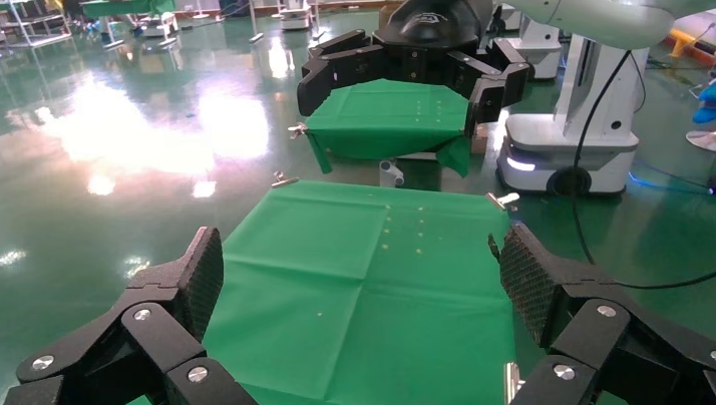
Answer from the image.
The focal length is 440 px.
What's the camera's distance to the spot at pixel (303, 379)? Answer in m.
0.660

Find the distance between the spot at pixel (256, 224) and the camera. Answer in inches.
39.9

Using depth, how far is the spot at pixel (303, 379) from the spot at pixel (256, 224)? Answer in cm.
44.5

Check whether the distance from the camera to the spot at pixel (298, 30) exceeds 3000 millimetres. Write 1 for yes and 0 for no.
1

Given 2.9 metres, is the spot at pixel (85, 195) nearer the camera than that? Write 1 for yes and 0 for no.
1

